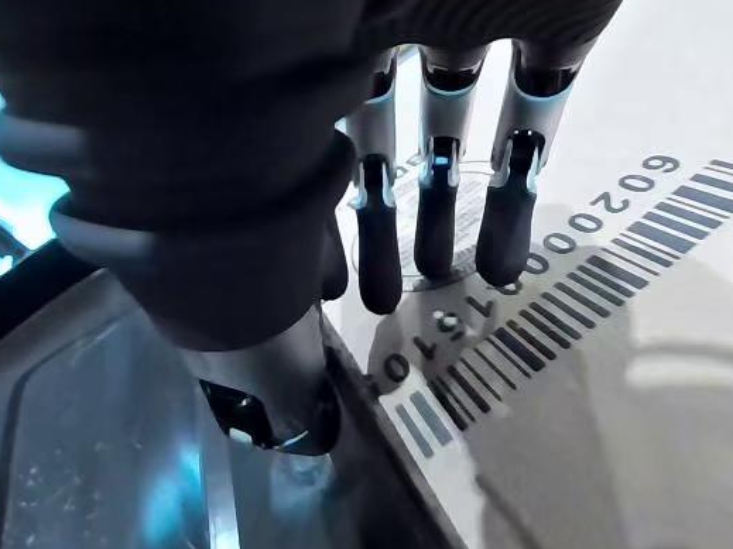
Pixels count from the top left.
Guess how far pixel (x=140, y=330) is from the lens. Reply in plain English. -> As far as I can tell, pixel (x=140, y=330) is 0.189 m from the camera.
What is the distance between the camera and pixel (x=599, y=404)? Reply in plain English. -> Looking through the camera, pixel (x=599, y=404) is about 0.096 m away.
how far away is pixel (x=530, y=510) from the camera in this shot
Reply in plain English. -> Pixel (x=530, y=510) appears at a camera distance of 0.088 m.
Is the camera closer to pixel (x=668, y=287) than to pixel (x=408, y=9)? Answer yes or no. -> No.
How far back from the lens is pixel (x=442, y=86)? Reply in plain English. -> Pixel (x=442, y=86) is at a depth of 0.127 m.
